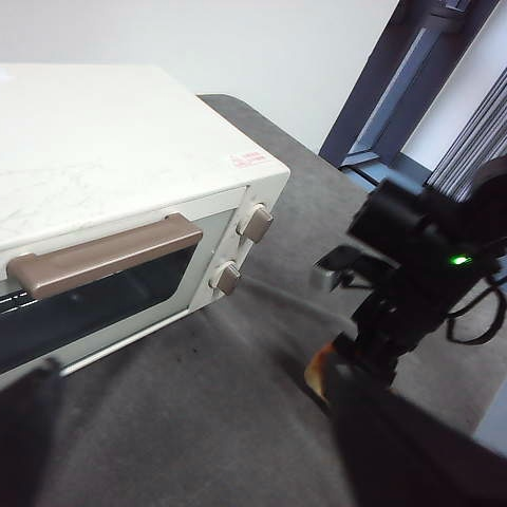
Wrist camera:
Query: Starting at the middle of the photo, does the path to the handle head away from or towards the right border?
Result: Away from
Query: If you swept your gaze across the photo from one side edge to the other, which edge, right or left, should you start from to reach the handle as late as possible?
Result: Right
